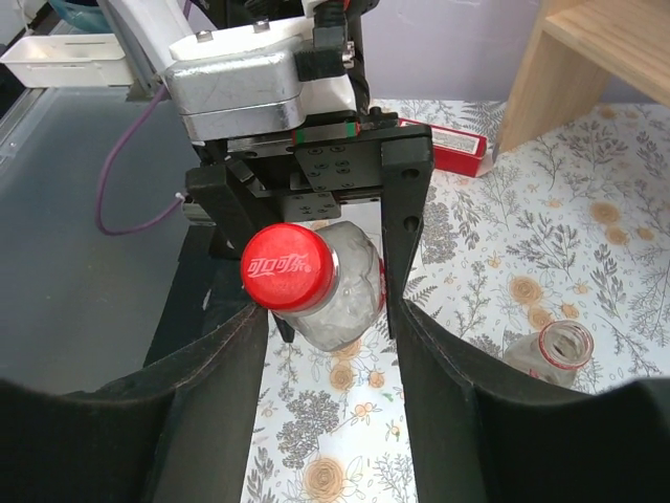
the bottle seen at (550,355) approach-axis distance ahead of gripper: 73 millimetres
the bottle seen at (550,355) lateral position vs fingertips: right 178 millimetres
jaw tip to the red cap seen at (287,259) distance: 31 millimetres
